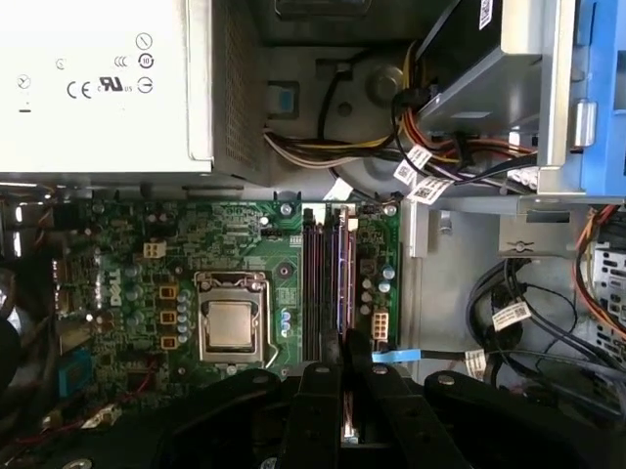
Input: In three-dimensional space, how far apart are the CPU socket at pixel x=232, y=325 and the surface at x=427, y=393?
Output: 19.0cm
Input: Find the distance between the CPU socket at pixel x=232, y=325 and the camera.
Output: 27.3cm
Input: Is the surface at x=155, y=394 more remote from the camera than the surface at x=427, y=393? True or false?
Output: true
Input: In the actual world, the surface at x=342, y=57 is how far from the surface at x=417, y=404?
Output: 24.3cm
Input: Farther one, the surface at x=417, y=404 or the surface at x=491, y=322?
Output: the surface at x=491, y=322
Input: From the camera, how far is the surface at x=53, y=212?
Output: 24.6cm
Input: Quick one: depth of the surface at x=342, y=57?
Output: 26.9cm
